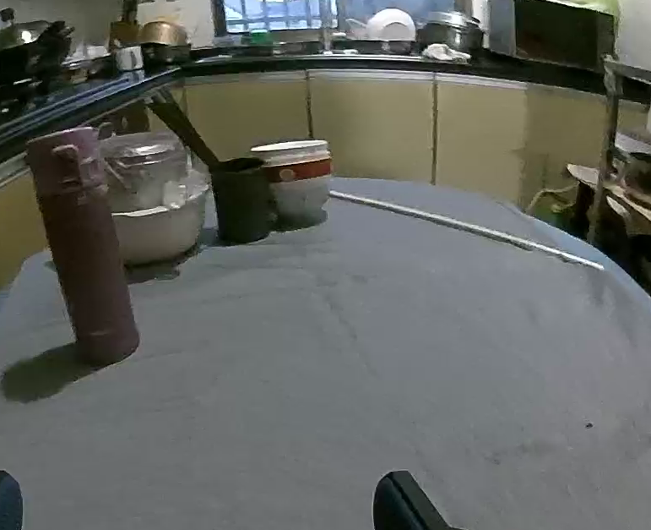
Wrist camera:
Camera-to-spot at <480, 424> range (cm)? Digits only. 39.5
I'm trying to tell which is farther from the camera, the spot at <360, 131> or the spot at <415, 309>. spot at <360, 131>
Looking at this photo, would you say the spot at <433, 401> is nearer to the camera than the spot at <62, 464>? No
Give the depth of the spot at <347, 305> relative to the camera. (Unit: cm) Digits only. 55.5
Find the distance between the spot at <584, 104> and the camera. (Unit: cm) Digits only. 160.9
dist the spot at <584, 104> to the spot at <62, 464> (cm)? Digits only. 185.3
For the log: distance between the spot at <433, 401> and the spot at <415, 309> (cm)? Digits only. 14.5
